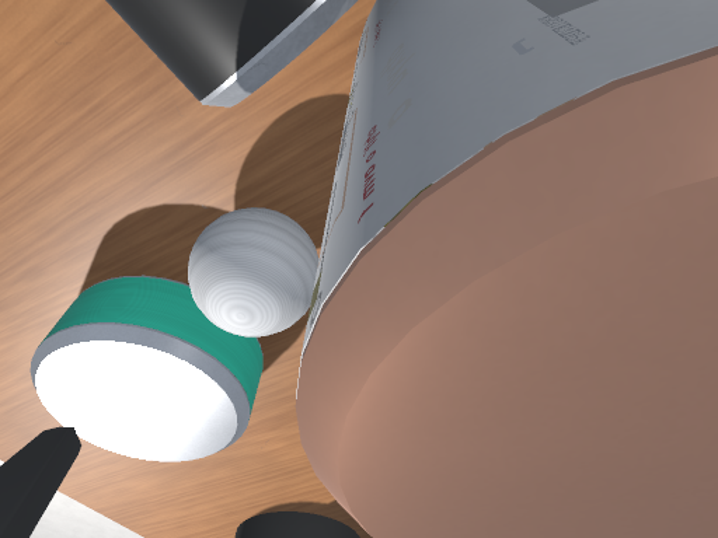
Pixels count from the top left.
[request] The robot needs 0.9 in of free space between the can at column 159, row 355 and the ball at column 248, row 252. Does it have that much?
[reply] No.
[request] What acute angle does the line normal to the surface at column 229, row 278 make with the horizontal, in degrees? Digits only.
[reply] 55
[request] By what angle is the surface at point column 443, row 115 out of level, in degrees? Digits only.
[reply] 90
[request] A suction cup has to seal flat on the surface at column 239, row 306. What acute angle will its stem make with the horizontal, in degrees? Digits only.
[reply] 80
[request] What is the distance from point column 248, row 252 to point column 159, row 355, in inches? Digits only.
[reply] 2.3
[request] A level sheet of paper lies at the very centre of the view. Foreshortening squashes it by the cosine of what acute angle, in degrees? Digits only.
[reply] 38
